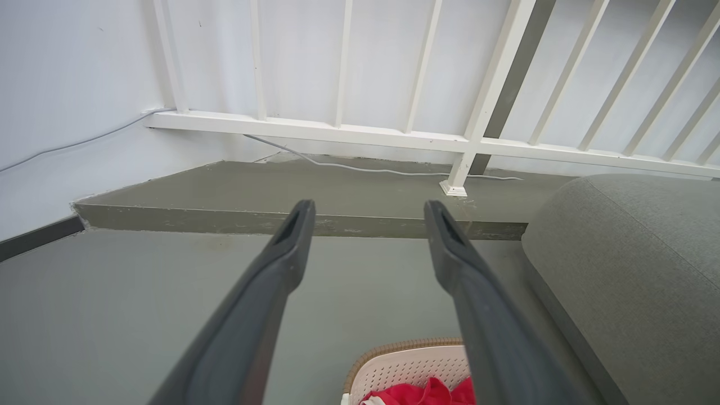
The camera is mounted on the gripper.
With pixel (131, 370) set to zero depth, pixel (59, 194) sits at one hundred forty-seven millimetres.
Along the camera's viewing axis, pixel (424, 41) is six hundred thirty-one millimetres out.
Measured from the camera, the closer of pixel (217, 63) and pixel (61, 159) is pixel (61, 159).
